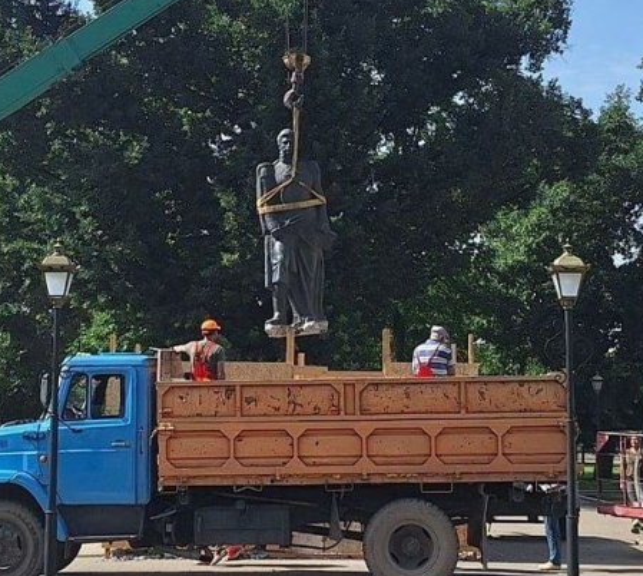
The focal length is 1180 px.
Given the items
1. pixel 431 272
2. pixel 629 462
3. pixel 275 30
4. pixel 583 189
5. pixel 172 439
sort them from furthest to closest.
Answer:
pixel 583 189 → pixel 431 272 → pixel 275 30 → pixel 629 462 → pixel 172 439

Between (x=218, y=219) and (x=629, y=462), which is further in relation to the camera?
(x=218, y=219)

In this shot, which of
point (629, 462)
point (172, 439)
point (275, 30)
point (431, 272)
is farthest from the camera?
point (431, 272)

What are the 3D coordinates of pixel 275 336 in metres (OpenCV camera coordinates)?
(-0.64, 0.67, 16.36)

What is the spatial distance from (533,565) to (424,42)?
15.1 meters

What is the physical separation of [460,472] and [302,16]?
49.0 feet

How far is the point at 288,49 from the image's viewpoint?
2319 cm

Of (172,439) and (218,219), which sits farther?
(218,219)

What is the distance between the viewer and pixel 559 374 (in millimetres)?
13203

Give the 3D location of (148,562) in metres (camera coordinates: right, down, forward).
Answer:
(-2.43, 3.84, 16.58)

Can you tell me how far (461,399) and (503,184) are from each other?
627 inches

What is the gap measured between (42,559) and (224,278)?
13150 millimetres

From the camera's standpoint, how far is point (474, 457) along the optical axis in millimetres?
13061

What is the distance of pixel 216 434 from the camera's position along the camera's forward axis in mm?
13104

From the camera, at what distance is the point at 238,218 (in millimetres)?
25589

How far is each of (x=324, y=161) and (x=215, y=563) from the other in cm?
1172

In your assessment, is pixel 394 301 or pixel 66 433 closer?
pixel 66 433

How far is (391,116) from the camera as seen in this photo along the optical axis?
28475mm

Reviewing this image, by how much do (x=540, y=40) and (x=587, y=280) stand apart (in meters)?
13.0

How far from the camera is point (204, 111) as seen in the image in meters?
28.1

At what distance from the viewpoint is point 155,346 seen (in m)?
27.0

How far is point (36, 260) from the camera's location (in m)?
28.0

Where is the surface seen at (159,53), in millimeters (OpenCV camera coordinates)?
(-3732, -5400, 27012)
